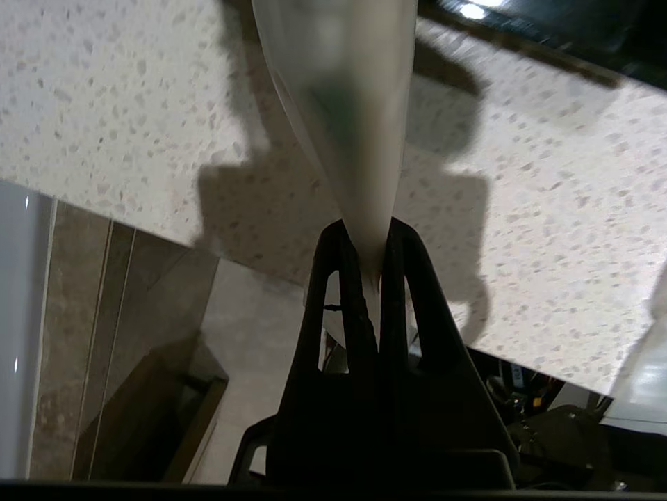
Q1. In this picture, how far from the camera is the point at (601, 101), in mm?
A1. Its depth is about 165mm.

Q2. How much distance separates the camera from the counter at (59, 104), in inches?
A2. The camera is 7.1in from the counter at (59, 104).

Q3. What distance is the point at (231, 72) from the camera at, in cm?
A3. That's 17.4cm.

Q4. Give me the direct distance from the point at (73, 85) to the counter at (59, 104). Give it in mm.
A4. Somewhere around 10mm.

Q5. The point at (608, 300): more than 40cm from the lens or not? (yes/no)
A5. no

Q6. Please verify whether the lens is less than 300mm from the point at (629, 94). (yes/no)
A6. yes

